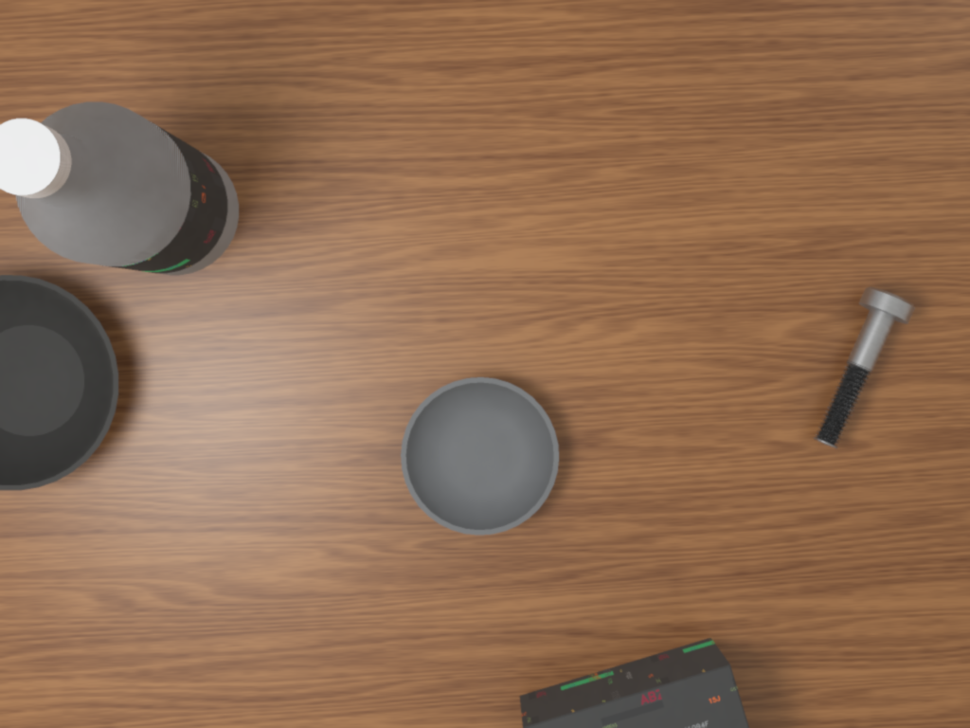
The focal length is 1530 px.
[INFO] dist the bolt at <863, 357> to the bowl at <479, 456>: 0.230 m
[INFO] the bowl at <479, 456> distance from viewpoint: 0.906 m
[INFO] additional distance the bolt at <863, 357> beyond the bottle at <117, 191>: 0.205 m
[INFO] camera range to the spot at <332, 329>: 0.908 m
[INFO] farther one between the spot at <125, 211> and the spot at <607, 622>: the spot at <607, 622>
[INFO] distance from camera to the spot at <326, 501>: 0.911 m
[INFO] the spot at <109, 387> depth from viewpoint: 0.886 m
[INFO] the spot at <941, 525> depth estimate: 0.912 m
